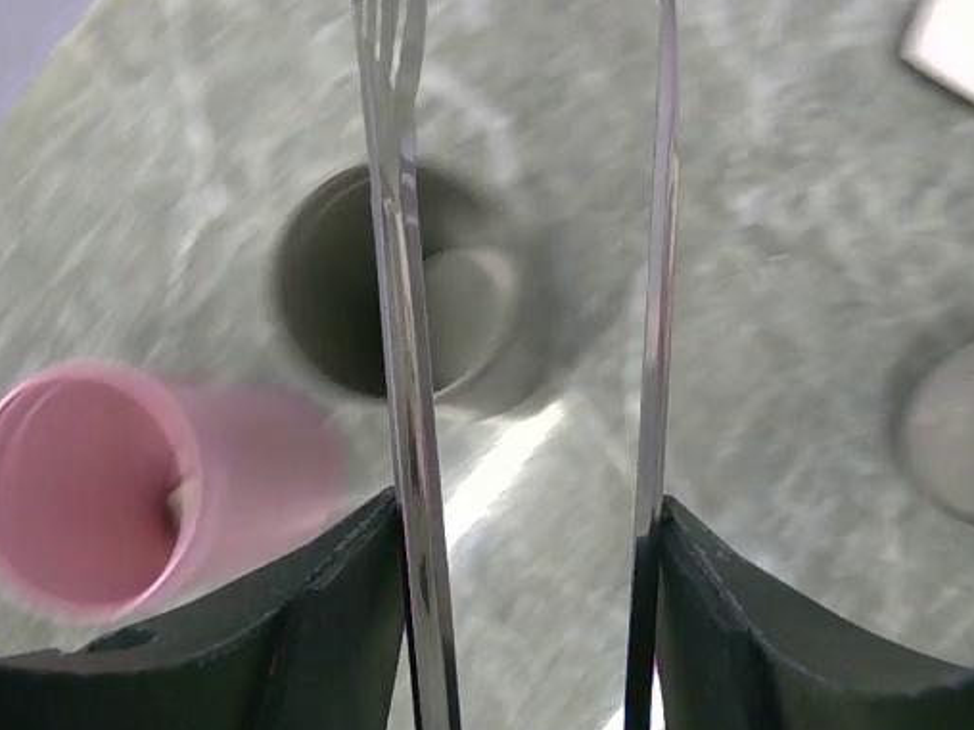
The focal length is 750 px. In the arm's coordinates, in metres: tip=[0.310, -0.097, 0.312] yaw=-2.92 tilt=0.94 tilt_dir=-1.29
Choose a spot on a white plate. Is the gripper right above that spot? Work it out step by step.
White plate: pixel (971, 41)
Where the gripper would land: (598, 479)
Offset right in the image ≈ 0.211 m
Offset up in the image ≈ 0.250 m
Image right, in the arm's axes = (cos(yaw), sin(yaw)) = (cos(-2.92), sin(-2.92)) = (-0.976, -0.220)
Image up, in the arm's axes = (-sin(yaw), cos(yaw)) = (0.220, -0.976)
Move = offset right · image right + offset up · image up = 0.211 · (-0.976, -0.220) + 0.250 · (0.220, -0.976) = (-0.151, -0.290) m
Target = tip + move = (0.310, -0.097) + (-0.151, -0.290) = (0.159, -0.387) m
Distance to move = √((-0.151)² + (-0.290)²) = 0.327 m
Lined up (within 0.02 m)? 0.327 ≥ 0.02, so no
